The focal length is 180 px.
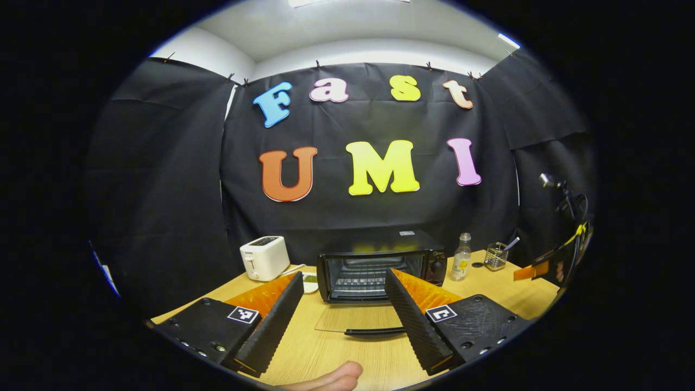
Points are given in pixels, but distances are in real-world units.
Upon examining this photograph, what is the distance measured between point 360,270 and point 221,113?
4.157 ft

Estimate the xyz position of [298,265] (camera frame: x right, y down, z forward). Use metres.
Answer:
(-0.206, 0.338, 0.696)

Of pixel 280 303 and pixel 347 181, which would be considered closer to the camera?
pixel 280 303

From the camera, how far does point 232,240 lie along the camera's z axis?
86.3cm

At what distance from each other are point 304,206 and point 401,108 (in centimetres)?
82.9

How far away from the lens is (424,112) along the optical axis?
2.733 ft

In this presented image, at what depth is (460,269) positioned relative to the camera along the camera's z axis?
0.425 meters

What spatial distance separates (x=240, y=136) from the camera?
2.823 feet

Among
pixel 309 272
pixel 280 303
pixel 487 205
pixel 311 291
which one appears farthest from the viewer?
pixel 487 205

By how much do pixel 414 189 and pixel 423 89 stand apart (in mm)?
774

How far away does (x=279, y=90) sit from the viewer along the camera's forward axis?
0.861m

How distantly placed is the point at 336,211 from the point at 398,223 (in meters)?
0.310

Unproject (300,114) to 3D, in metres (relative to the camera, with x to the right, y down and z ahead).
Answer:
(-0.253, -0.539, 0.858)

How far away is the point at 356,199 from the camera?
32.74 inches

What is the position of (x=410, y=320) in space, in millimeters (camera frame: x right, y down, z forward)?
(39, 82, 72)

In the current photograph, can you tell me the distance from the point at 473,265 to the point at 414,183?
527mm

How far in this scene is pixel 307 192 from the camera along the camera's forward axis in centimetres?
84.5

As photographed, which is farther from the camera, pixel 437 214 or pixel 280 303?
pixel 437 214

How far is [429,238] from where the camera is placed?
0.448 metres

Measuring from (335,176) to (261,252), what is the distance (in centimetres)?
51.8

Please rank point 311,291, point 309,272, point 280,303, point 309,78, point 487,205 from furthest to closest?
point 309,78 > point 487,205 > point 309,272 > point 311,291 > point 280,303

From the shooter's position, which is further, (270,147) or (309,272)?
(270,147)

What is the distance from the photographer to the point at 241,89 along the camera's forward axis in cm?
85.3
